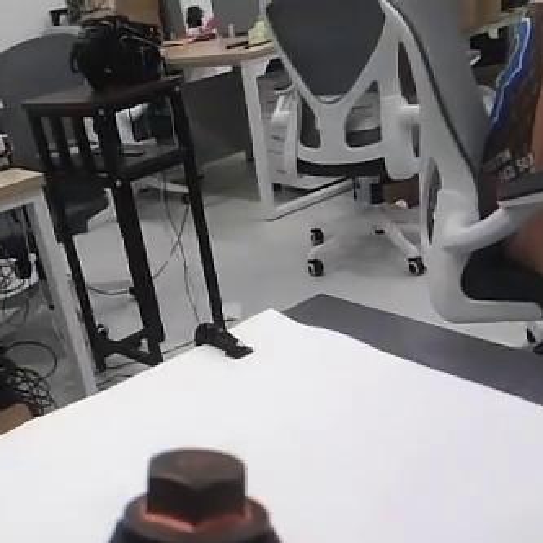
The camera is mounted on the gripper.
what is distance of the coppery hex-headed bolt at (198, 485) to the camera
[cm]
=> 10.6 centimetres
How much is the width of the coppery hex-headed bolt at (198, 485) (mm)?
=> 13 millimetres
